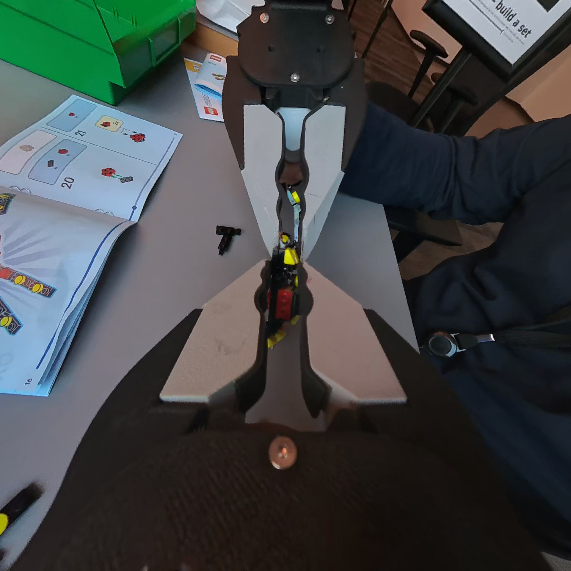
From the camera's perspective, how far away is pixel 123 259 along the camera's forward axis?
0.178m

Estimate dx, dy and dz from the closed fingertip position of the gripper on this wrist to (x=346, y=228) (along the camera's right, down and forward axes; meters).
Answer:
(0.071, -0.052, 0.129)

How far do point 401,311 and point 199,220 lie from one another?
0.717ft

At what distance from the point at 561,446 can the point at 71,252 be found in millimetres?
383

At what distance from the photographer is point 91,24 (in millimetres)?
189

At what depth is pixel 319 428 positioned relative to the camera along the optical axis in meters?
0.169

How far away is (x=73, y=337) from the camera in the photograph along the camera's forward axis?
0.141 m

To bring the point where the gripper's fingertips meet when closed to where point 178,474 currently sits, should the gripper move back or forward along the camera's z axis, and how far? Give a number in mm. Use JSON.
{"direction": "back", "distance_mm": 106}

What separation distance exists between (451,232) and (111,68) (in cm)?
53.6

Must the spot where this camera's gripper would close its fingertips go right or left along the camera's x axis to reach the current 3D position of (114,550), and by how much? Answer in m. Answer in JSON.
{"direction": "left", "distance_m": 0.027}

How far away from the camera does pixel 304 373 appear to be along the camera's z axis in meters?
0.075

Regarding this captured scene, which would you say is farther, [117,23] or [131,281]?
[117,23]

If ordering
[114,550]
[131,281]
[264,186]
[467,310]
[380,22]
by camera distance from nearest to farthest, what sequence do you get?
[114,550], [264,186], [131,281], [467,310], [380,22]

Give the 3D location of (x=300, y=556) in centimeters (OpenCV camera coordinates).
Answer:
(0.2, 4.3, 3.8)

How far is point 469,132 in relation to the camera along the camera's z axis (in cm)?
286.7

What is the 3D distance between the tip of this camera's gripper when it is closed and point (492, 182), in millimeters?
328

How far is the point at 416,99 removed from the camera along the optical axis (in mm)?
2794

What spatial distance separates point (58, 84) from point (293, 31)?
0.815 ft

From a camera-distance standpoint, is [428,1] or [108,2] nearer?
[108,2]

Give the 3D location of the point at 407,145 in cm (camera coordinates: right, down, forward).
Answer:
(14.9, -17.1, 29.2)

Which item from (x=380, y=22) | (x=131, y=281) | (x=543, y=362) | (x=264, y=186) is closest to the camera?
(x=264, y=186)

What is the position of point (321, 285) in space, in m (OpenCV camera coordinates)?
(0.016, 0.000, 0.109)

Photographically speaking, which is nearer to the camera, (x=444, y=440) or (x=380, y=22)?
(x=444, y=440)

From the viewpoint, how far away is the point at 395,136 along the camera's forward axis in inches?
11.12

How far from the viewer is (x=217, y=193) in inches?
9.44

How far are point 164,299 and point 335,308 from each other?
13.5 centimetres

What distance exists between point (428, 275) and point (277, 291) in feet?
0.983
